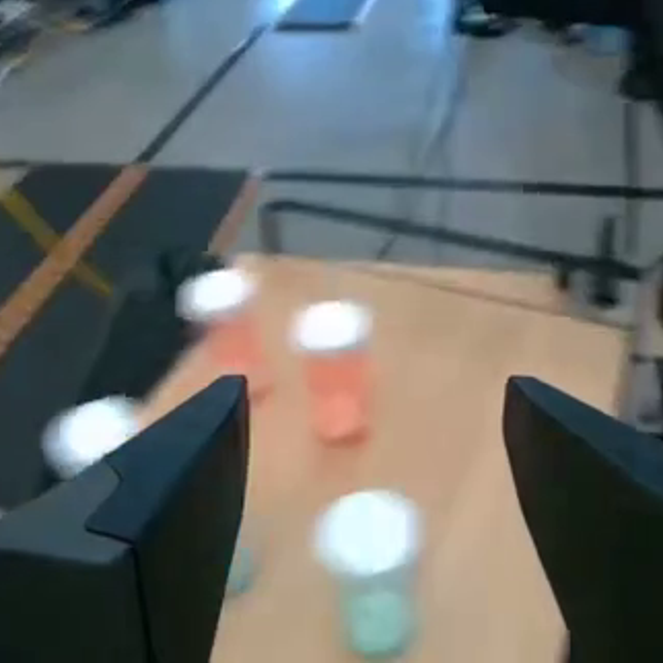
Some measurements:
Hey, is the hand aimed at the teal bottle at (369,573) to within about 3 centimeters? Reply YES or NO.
NO

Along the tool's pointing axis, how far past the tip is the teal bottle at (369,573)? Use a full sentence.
Depth-wise, along the approach, the teal bottle at (369,573) lies in front of the fingers by 0.045 meters.

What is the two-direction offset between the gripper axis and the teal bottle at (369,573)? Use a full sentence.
Aligning the claw with the teal bottle at (369,573) in the end effector's frame takes 0.005 meters to the right and 0.073 meters down.

